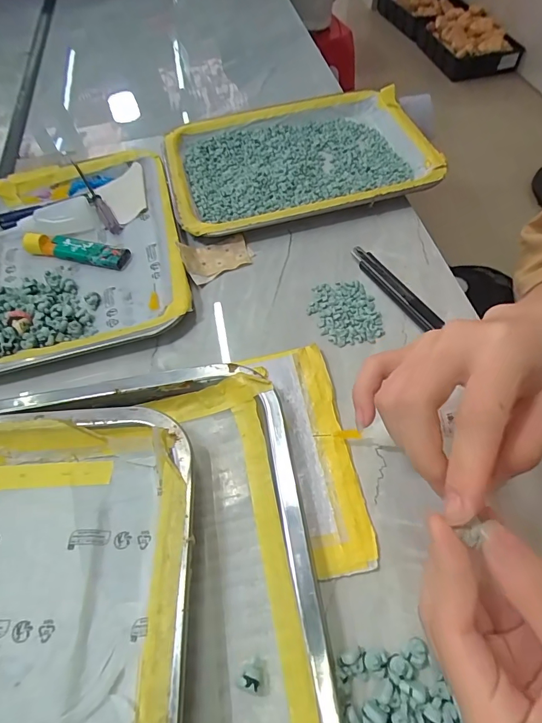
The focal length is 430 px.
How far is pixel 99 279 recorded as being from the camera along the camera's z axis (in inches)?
15.49

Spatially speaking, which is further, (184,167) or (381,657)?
(184,167)

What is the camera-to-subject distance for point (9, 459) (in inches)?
10.73

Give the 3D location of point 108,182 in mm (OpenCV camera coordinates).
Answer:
(-184, -202, 481)

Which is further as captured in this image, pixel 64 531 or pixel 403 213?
pixel 403 213

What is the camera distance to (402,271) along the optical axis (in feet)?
1.208

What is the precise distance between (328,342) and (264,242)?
134 mm

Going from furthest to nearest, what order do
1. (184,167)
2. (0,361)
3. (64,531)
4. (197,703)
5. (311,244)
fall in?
(184,167) → (311,244) → (0,361) → (64,531) → (197,703)

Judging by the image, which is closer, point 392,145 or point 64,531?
point 64,531

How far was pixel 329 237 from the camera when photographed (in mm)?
403

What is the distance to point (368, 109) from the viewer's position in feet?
1.701

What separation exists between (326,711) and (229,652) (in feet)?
0.178

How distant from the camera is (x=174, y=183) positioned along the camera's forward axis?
0.436 meters

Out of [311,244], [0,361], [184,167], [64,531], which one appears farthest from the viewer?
[184,167]

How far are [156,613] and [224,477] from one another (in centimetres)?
8.4

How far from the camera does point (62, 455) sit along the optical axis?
27.1 centimetres

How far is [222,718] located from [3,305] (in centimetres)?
34.5

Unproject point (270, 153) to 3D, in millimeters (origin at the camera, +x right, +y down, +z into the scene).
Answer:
(0, -232, 476)

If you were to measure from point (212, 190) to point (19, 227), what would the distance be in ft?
0.652

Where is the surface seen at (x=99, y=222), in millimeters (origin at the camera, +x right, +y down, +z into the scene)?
(-176, -142, 437)

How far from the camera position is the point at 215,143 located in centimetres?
49.6

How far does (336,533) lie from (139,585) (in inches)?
4.44

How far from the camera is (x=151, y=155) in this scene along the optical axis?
1.561 feet
